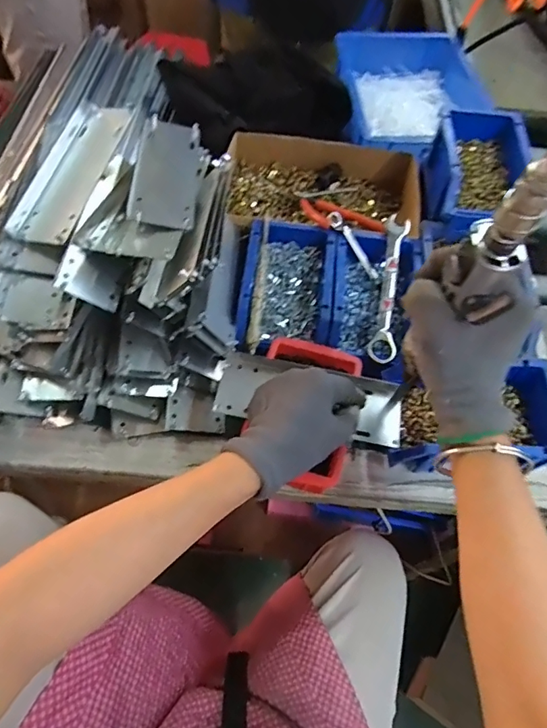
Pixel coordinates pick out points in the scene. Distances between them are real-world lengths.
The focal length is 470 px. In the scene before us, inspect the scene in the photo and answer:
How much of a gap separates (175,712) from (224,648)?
0.522 feet

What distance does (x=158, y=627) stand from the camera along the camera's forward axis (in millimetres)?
535

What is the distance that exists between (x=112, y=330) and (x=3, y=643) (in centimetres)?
29.3

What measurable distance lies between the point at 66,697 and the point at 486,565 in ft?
1.232

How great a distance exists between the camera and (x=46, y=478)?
0.477 metres

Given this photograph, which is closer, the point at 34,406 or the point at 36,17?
the point at 34,406

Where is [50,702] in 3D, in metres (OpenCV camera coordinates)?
(-0.192, 0.291, 0.404)

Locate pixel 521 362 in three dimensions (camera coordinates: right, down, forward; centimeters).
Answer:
(25.0, -0.1, 47.7)

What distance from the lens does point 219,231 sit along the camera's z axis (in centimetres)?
47.3

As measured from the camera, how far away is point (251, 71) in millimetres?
681

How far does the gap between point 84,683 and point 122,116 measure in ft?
1.852

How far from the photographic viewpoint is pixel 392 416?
1.535 feet

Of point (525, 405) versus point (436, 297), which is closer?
point (436, 297)

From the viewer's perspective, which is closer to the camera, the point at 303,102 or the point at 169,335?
the point at 169,335

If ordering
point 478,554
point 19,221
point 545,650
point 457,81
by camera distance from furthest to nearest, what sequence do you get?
point 457,81
point 19,221
point 478,554
point 545,650

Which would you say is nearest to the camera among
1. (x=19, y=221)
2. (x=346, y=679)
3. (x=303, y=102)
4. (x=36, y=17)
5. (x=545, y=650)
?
(x=545, y=650)

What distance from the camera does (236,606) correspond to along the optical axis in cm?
108.2

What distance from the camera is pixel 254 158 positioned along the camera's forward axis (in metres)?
0.692

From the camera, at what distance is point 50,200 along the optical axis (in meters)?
0.484

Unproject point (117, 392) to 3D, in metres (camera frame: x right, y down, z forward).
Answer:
(-0.164, 0.030, 0.493)

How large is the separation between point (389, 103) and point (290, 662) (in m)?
0.809

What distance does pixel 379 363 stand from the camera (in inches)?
19.92

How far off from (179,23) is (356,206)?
140.4 centimetres
